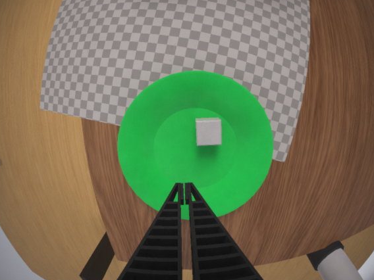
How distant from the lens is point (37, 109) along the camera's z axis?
0.998 m

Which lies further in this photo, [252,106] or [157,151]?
[157,151]

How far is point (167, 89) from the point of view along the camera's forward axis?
0.502ft

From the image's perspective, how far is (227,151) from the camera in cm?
17.8

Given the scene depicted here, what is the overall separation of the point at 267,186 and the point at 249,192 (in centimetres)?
3.7

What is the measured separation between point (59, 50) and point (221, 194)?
0.285m

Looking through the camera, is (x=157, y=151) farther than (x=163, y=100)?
Yes

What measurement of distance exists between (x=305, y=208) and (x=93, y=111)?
0.330 metres

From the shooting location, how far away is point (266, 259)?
0.230 metres

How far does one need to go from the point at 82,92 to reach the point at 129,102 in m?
0.067

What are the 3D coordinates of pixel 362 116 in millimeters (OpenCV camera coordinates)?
(284, -39, 159)

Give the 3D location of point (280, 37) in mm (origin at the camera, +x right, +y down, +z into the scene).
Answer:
(110, -119, 147)

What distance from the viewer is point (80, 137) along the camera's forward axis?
3.407 feet

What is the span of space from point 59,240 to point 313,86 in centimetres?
253.5

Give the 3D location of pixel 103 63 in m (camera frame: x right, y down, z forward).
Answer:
(-0.097, -0.090, 0.163)

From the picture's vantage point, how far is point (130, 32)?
15.4cm

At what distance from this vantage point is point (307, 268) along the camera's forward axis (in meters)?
1.365

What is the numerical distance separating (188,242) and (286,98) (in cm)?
23.7

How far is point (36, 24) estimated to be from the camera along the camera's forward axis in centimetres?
80.0

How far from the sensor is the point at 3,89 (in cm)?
95.6
